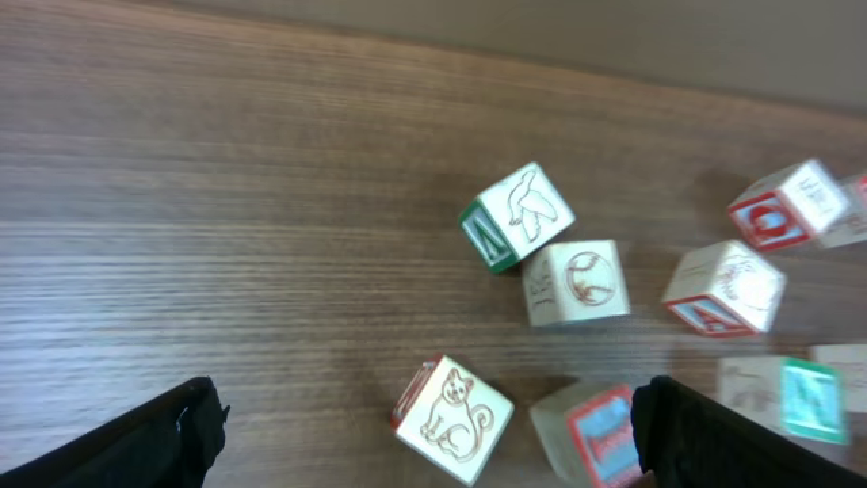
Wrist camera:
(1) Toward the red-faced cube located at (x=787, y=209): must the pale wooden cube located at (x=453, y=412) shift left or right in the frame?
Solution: right
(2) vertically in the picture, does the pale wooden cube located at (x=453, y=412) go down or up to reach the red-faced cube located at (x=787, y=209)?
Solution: up
